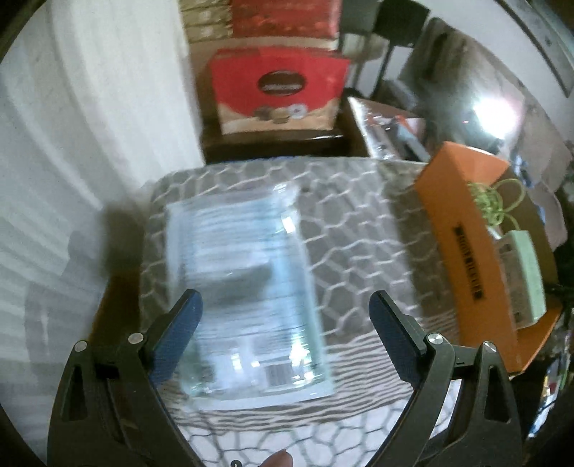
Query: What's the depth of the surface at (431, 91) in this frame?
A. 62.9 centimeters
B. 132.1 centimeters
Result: A. 62.9 centimeters
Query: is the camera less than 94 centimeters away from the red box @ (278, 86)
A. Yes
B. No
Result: A. Yes
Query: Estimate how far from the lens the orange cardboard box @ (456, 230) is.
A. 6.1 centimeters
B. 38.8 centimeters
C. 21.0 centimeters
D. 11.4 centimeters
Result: C. 21.0 centimeters
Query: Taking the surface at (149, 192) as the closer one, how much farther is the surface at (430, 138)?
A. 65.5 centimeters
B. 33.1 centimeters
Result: B. 33.1 centimeters
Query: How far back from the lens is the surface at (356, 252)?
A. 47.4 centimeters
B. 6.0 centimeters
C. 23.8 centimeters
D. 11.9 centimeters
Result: C. 23.8 centimeters
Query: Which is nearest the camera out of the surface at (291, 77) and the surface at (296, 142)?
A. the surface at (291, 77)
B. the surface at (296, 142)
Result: A. the surface at (291, 77)
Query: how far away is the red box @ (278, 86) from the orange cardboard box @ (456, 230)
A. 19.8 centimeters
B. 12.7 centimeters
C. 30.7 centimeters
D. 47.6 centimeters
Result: D. 47.6 centimeters
